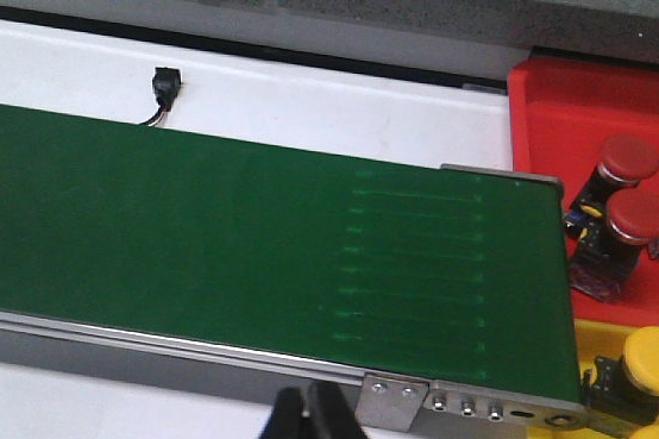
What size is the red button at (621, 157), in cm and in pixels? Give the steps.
Real size ≈ 3.5 cm
Edges: (601, 157), (658, 157)
Apparent size = 658 - 601 = 57 px
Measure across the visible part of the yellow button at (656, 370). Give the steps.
Real size ≈ 3.6 cm
Edges: (656, 326), (656, 394)
Apparent size = 394 - 326 = 68 px
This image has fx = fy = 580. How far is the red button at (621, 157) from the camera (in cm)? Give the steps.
Depth = focal length · real size / apparent size = 580 · 3.5 / 57 = 35.6 cm
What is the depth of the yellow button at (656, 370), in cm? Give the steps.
Depth = focal length · real size / apparent size = 580 · 3.6 / 68 = 30.7 cm
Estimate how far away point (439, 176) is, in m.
0.37
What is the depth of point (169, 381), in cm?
34.9
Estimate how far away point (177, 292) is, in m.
0.32
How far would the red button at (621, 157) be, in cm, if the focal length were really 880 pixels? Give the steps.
Depth = focal length · real size / apparent size = 880 · 3.5 / 57 = 54.0 cm
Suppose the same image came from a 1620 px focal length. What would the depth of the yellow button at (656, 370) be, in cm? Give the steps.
Depth = focal length · real size / apparent size = 1620 · 3.6 / 68 = 85.8 cm
